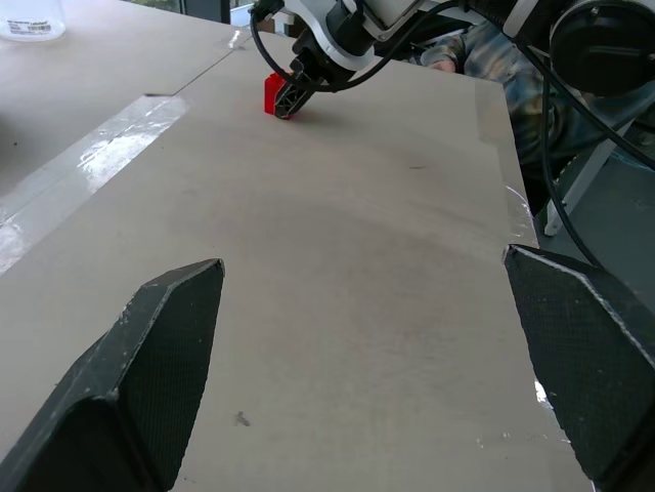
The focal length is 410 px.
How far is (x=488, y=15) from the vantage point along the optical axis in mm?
307

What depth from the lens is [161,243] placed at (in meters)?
0.264

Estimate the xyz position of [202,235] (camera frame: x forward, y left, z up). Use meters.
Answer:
(0.274, 0.086, 0.008)

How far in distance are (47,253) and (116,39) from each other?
1.323 ft

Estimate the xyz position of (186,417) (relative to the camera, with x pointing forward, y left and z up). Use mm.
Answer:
(77, 27, -33)

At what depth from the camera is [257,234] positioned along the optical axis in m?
0.284

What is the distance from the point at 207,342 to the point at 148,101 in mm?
387

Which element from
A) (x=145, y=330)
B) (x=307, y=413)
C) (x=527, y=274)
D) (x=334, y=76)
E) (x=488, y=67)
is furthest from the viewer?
(x=488, y=67)

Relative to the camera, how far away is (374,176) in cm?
35.9

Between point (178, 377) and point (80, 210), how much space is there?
0.253 metres

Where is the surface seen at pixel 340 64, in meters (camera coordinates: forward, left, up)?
(0.355, -0.011, 0.163)

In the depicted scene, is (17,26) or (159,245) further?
(17,26)

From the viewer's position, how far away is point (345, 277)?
0.264 metres

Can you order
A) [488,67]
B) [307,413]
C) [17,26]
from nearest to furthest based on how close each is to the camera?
[307,413] → [17,26] → [488,67]

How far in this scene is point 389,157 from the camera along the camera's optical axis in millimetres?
388

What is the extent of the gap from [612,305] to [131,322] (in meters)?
0.079

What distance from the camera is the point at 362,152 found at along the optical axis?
0.388m

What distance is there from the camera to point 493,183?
0.371 meters

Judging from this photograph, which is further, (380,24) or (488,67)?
(488,67)

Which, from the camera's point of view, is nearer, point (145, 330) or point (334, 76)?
point (145, 330)

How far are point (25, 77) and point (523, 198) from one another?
0.512 m

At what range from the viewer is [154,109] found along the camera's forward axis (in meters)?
0.391

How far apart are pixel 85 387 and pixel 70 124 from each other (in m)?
0.380
